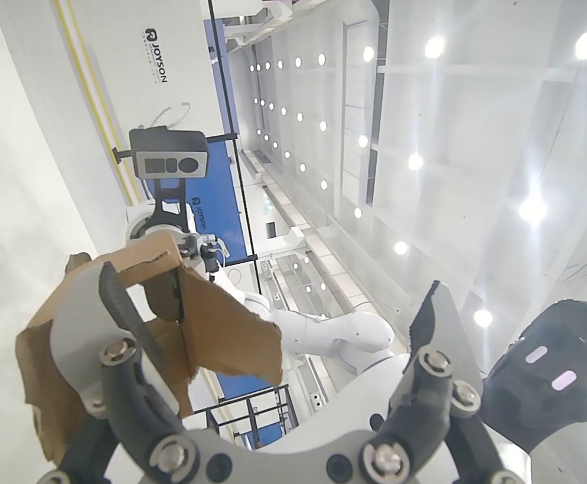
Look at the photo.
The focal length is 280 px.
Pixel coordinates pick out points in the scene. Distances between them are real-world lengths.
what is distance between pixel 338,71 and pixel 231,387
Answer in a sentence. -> They're about 610 cm apart.
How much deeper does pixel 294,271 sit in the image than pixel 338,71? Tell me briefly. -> Around 151 cm deeper.
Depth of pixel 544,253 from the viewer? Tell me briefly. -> Around 352 cm.
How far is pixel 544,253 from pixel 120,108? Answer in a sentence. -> I get 500 cm.
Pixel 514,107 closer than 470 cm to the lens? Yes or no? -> yes
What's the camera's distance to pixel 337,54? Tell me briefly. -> Roughly 579 cm.
